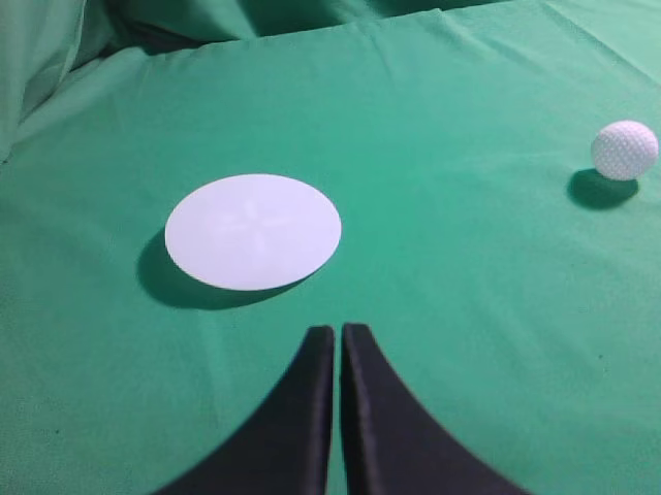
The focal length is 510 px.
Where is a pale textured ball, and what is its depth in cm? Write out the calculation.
Pixel: (625, 146)
Edges: (625, 121), (625, 179)
Span in the image = 179 − 121 = 58 px
Actual span ≈ 3.9 cm
Distance from the camera = focal length × actual span / span in the image = 510 × 3.9 / 58 = 34.3 cm
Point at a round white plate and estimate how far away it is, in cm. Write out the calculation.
Pixel: (258, 231)
Edges: (165, 232), (340, 232)
Span in the image = 340 − 165 = 175 px
Actual span ≈ 11.6 cm
Distance from the camera = focal length × actual span / span in the image = 510 × 11.6 / 175 = 33.8 cm
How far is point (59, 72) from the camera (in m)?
0.562
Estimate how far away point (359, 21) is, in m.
0.670
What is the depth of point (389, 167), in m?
0.401
